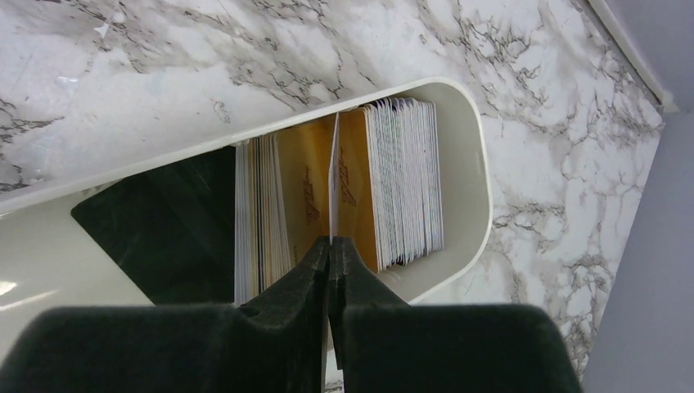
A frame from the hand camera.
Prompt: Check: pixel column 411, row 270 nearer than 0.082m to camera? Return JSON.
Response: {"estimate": false}

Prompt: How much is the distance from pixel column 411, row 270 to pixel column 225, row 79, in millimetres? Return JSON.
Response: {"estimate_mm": 145}

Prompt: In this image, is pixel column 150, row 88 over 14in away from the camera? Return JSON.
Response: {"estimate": false}

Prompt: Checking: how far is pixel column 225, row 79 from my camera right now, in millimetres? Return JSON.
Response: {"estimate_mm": 190}

